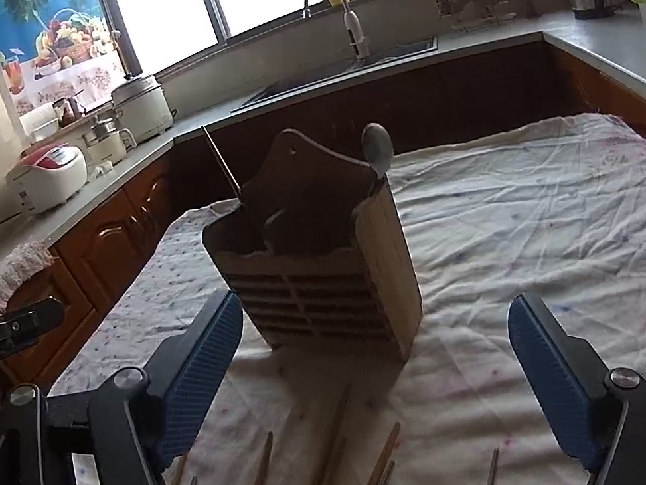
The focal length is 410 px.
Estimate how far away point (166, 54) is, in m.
2.134
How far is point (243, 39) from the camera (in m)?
1.995
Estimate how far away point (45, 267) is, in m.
0.833
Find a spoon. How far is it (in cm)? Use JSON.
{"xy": [378, 145], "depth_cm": 29.2}
